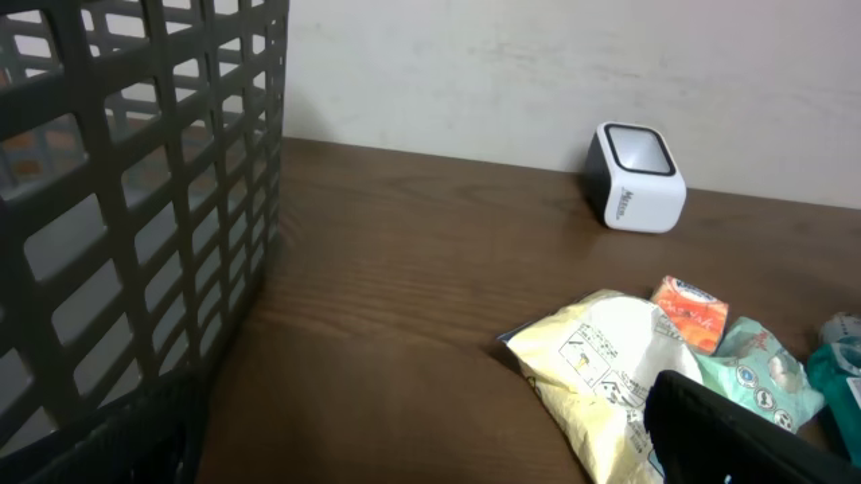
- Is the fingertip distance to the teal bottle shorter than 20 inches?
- yes
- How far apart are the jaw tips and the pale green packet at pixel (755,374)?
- approximately 10.9 inches
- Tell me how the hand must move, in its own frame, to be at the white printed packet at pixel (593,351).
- right 4.0 inches, down 4.3 inches, forward 5.7 inches
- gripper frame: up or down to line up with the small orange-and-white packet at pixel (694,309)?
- down
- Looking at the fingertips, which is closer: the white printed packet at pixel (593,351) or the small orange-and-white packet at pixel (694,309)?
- the white printed packet
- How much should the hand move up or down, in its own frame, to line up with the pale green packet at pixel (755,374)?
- down 4.9 inches
